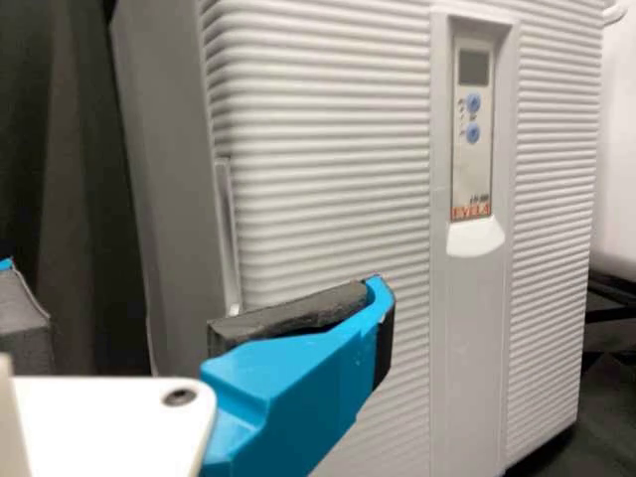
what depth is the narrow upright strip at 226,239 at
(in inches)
9.2 in
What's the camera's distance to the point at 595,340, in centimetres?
58.4 cm
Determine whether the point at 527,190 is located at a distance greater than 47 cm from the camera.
nope
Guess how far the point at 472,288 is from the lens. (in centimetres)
30.2 cm
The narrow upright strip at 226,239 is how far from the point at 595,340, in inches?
21.9 in
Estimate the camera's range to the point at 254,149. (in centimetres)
22.0 cm
